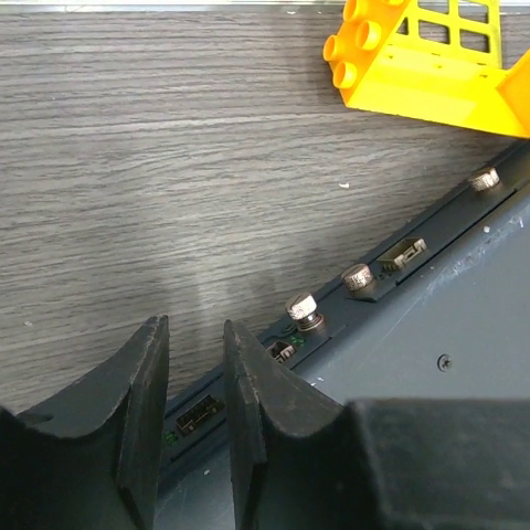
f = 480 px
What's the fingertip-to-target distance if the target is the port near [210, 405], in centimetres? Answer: About 3.0 centimetres.
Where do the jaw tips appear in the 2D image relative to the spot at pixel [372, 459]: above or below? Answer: Above.
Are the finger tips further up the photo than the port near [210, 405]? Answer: Yes.
